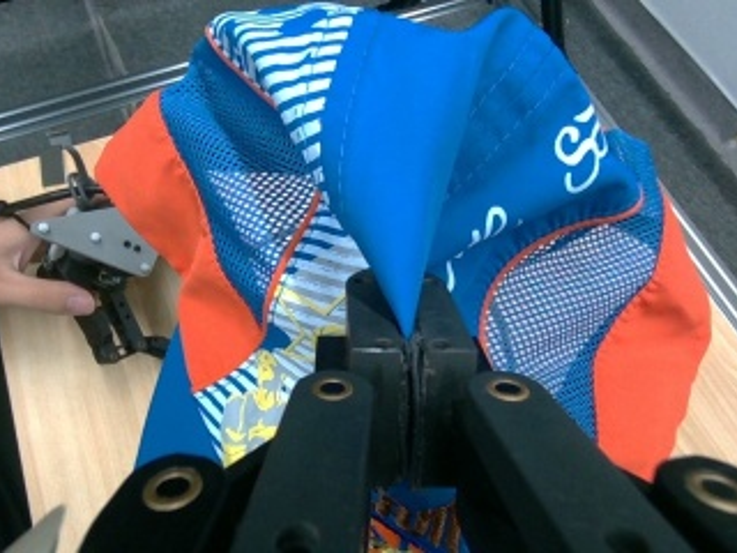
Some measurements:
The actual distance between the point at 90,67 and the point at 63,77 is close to 7.3 cm.
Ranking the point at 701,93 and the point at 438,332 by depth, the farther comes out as the point at 701,93.
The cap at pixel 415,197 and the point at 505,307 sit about 5.0 cm from each other.
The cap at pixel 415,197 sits 10.0 cm from the camera.
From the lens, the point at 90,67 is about 129.0 cm away.
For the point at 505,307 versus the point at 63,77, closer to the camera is the point at 505,307.
